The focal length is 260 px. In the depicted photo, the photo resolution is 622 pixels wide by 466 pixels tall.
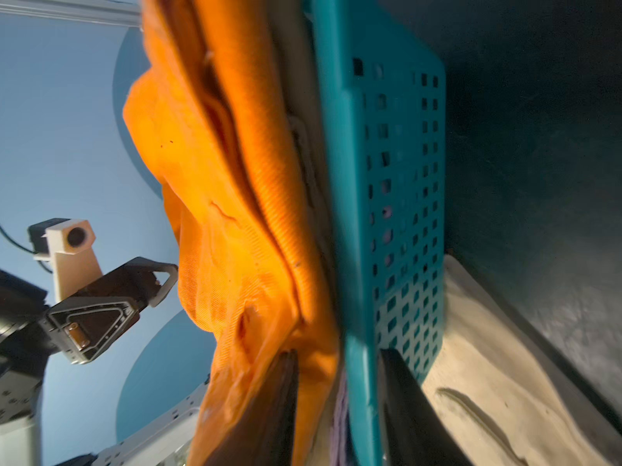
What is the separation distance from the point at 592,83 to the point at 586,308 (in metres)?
0.098

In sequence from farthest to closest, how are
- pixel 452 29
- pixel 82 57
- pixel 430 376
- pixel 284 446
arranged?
pixel 82 57 → pixel 430 376 → pixel 452 29 → pixel 284 446

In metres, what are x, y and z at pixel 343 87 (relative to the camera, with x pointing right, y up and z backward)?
(0.010, 0.040, -0.076)

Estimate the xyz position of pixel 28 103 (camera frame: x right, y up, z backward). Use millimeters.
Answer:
(-600, 258, -589)

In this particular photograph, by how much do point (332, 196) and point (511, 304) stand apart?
0.140 m

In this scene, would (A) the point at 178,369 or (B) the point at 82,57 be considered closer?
(B) the point at 82,57

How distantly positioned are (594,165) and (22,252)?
90.6 centimetres

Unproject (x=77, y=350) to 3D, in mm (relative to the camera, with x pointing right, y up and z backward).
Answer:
(-235, -111, -282)

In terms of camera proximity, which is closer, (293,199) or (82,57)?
(293,199)

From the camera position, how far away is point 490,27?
0.129 metres

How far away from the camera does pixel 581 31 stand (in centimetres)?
10.2

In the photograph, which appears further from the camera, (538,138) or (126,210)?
(126,210)

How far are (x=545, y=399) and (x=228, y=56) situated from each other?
8.54 inches

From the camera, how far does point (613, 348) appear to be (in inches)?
4.57

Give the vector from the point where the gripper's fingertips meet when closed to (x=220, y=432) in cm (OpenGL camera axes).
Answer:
(-4.4, -2.0, -0.6)

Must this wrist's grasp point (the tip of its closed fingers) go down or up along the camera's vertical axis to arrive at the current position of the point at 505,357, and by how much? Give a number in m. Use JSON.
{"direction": "down", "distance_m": 0.024}

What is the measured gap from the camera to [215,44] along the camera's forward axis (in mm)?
71

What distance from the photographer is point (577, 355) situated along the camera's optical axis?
5.06 inches

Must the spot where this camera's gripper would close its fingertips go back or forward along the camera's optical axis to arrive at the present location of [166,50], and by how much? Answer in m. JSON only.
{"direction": "back", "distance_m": 0.023}

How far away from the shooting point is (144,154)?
7.84 inches

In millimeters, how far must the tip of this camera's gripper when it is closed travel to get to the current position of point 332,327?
18

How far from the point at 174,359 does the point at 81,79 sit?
725mm

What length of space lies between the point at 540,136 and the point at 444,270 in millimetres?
91

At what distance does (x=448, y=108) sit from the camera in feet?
0.515

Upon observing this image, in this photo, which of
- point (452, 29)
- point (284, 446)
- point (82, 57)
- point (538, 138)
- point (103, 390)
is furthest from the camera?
point (103, 390)

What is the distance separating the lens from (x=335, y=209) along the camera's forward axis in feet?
0.296

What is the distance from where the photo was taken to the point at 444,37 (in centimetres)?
15.0
